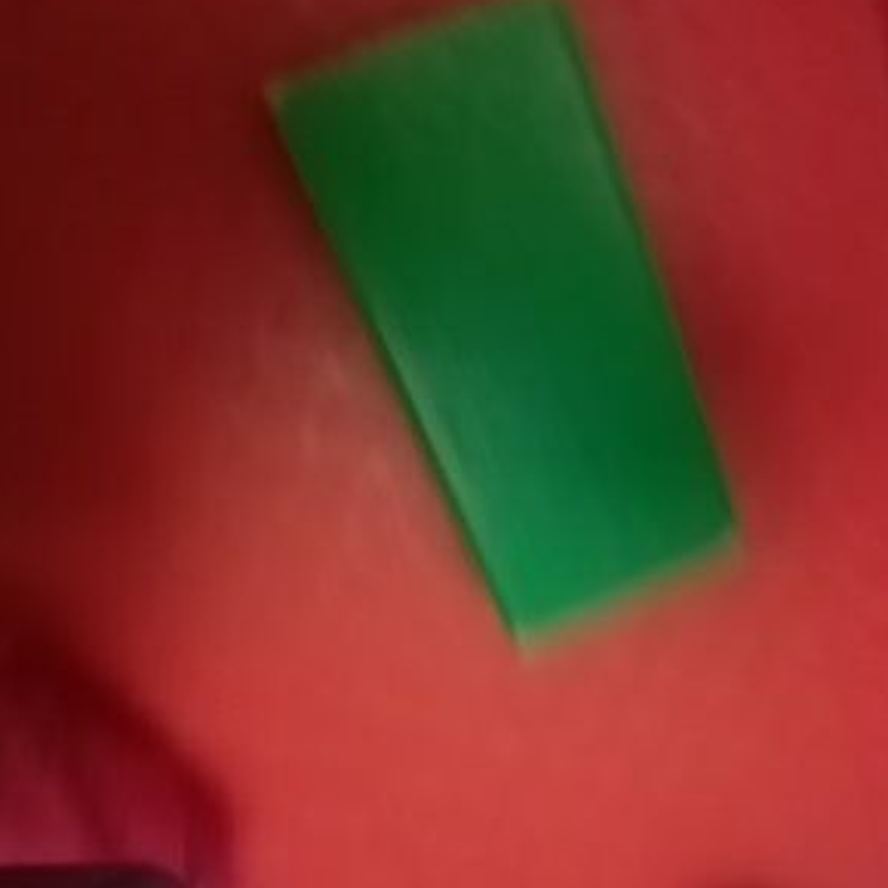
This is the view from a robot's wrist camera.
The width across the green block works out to 0.034 metres.
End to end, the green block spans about 0.070 metres.
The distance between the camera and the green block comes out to 0.110 metres.
